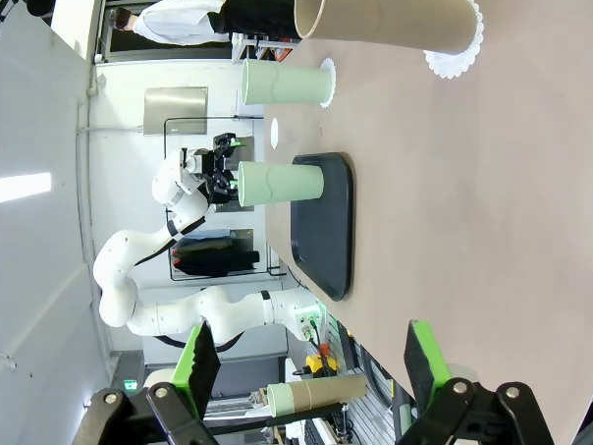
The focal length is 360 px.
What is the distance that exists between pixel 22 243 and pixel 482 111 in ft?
10.09

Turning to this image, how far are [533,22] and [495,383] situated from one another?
323mm

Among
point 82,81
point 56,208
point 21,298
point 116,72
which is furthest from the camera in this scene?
point 116,72

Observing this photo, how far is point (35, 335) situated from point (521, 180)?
3259 millimetres

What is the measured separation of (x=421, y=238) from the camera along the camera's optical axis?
0.40 m

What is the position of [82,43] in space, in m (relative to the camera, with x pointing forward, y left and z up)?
(3.339, 2.553, 2.154)

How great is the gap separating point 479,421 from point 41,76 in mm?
3568

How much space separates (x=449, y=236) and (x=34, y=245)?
323.0 centimetres

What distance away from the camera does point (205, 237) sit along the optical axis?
436.8 centimetres

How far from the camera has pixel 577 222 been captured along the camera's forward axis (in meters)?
0.20

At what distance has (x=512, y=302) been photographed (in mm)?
264

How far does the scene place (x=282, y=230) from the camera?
3.419 ft

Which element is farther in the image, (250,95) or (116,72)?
(116,72)

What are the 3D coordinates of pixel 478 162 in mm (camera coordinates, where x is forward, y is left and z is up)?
(300, -170, 57)

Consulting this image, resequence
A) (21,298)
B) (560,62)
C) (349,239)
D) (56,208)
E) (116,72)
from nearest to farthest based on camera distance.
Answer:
(560,62), (349,239), (21,298), (56,208), (116,72)

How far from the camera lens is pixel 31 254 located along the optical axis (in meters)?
2.41

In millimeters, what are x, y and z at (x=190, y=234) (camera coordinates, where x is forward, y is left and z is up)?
(4336, 1325, -143)

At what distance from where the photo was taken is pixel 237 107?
169.34 inches

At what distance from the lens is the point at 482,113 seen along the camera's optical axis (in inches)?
11.31

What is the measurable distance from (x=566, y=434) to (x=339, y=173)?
50.9 centimetres

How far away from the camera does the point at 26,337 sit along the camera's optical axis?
6.915 feet

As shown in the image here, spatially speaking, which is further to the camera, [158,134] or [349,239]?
[158,134]
